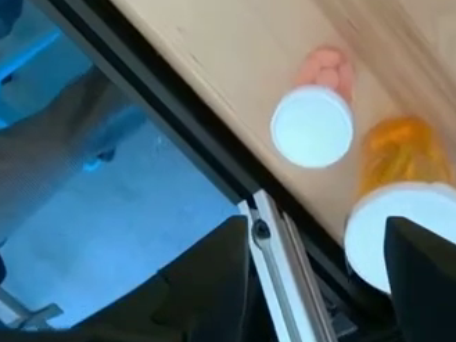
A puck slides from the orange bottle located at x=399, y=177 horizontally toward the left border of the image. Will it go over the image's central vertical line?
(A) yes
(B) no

A

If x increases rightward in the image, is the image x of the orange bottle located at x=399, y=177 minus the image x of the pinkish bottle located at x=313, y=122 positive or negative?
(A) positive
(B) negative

A

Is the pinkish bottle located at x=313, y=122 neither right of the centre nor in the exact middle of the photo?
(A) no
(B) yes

A

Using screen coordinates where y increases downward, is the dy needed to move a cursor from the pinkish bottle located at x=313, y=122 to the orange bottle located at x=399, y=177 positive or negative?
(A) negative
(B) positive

B

